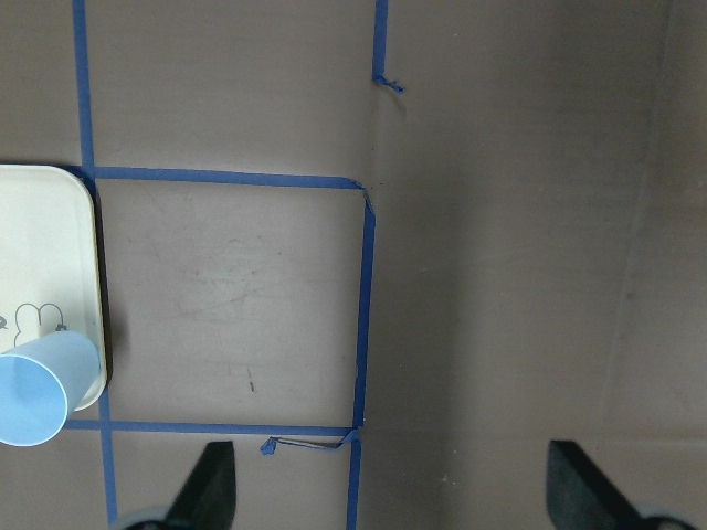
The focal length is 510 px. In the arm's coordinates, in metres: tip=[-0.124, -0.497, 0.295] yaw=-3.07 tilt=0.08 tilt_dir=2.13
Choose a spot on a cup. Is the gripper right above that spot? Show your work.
Cup: pixel (38, 383)
Going straight down, the gripper lands at: (359, 268)
Offset right in the picture ≈ -0.286 m
Offset up in the picture ≈ -0.093 m
Picture right, in the arm's axes = (cos(yaw), sin(yaw)) = (cos(-3.07), sin(-3.07)) = (-0.997, -0.072)
Picture up, in the arm's axes = (-sin(yaw), cos(yaw)) = (0.072, -0.997)
Move = offset right × picture right + offset up × picture up = -0.286 × (-0.997, -0.072) + (-0.093) × (0.072, -0.997) = (0.278, 0.113) m
Target = tip + move = (-0.124, -0.497) + (0.278, 0.113) = (0.154, -0.384) m
Distance to move = √(0.278² + 0.113²) = 0.300 m
Lined up (within 0.02 m)? 0.300 ≥ 0.02, so no
